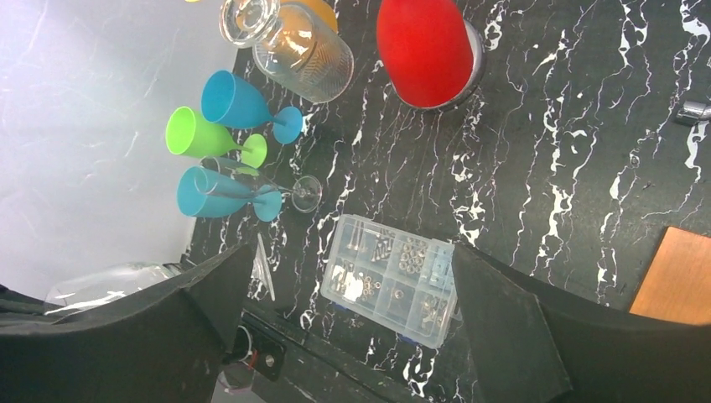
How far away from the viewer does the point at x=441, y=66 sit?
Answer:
12.2 in.
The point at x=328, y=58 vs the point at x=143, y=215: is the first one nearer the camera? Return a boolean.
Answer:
True
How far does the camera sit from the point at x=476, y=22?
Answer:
20.8 in.
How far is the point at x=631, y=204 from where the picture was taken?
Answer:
16.1 in.
